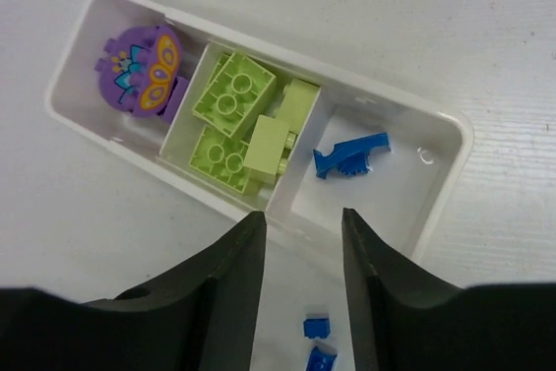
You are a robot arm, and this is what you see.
> On which side, left or right, of the fingers is the white tray located at (403,200)?
right
> Quick check: fingertips to the white tray located at (403,200), along the approach axis, how far?
approximately 60 mm
